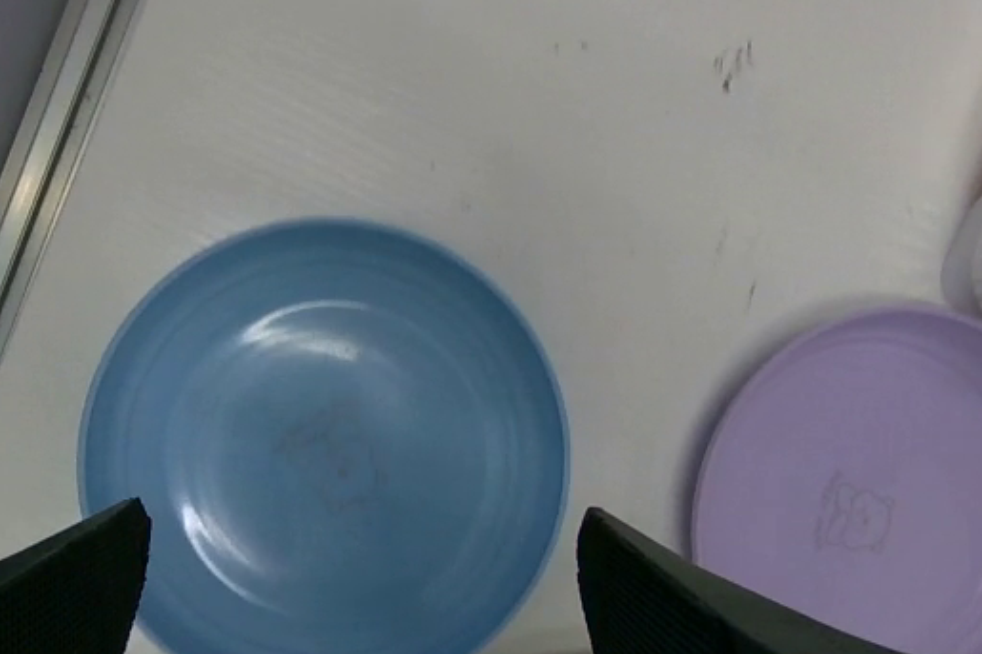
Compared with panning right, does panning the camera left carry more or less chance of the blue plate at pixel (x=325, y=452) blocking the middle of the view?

More.

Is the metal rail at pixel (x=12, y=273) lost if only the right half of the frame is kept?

Yes.

